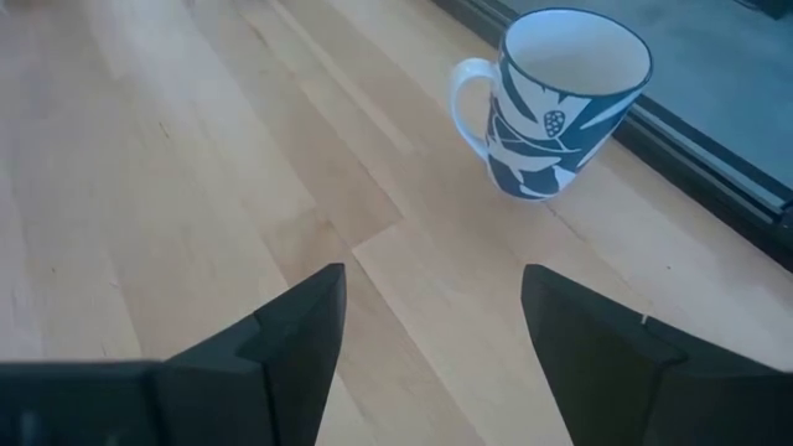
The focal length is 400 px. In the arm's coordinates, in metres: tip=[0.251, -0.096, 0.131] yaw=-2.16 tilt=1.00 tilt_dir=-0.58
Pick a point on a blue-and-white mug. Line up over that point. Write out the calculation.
Blue-and-white mug: pixel (568, 76)
Where the gripper would land: (417, 407)
Gap right in the image: about 0.105 m
Gap up in the image: about 0.197 m
Image right, in the arm's axes = (cos(yaw), sin(yaw)) = (cos(-2.16), sin(-2.16)) = (-0.556, -0.831)
Image up, in the arm's axes = (-sin(yaw), cos(yaw)) = (0.831, -0.556)
Move = gap right * image right + gap up * image up = 0.105 * (-0.556, -0.831) + 0.197 * (0.831, -0.556) = (0.105, -0.197) m
New position = tip + move = (0.251, -0.096) + (0.105, -0.197) = (0.356, -0.293) m
Distance to move = sqrt(0.105^2 + (-0.197)^2) = 0.223 m
Lined up already (within 0.02 m)? 0.223 >= 0.02, so no
